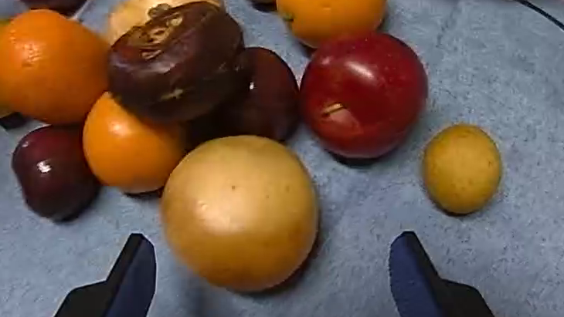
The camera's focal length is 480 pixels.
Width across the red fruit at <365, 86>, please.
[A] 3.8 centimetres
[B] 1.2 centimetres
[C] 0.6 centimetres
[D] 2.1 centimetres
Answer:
[A]
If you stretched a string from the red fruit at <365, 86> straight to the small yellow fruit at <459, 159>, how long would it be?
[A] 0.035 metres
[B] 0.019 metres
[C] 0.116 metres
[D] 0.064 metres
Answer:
[A]
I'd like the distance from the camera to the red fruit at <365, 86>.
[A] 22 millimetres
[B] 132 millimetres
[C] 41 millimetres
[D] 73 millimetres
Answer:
[B]
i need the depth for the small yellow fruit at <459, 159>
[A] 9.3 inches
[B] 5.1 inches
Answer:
[B]
